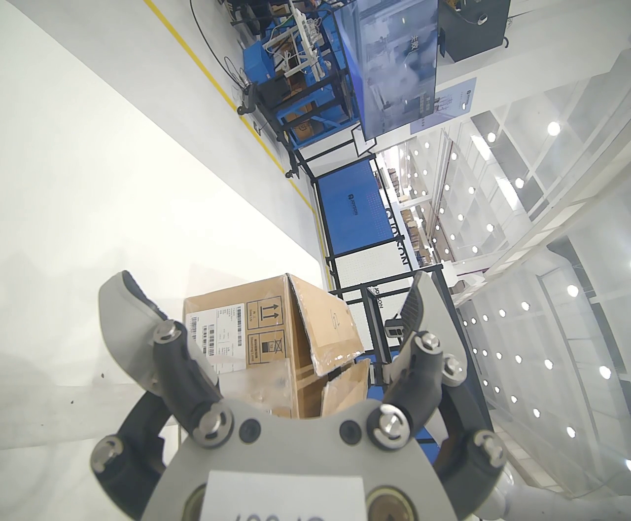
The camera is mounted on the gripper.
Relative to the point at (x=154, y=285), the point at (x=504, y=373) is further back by 4.704 m.
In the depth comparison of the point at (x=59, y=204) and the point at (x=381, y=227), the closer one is the point at (x=59, y=204).
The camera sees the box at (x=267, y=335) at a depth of 0.255 m.
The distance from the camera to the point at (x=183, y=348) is 0.076 m.
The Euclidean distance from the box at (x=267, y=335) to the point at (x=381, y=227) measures 3.452 m.
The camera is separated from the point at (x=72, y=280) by 0.213 m.
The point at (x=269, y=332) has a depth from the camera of 0.255 m.
